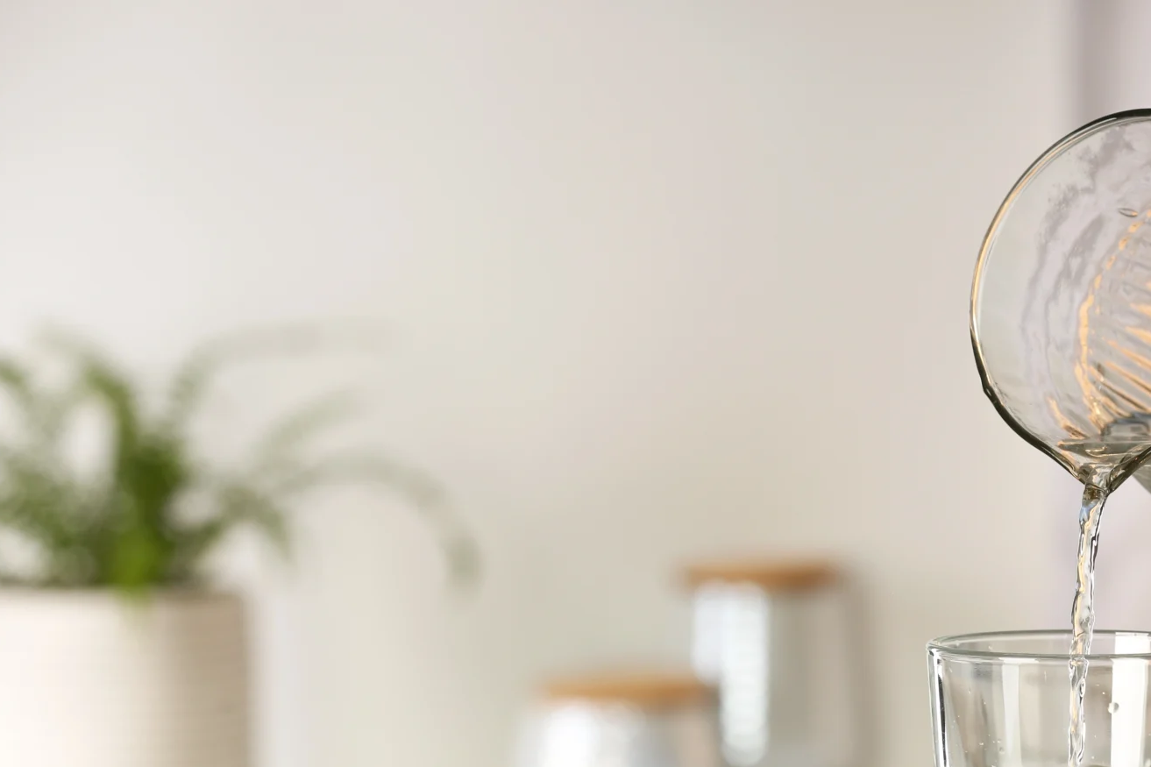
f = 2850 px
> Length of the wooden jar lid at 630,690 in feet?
Approximately 0.3 feet
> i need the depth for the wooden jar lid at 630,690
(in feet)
Approximately 5.6 feet
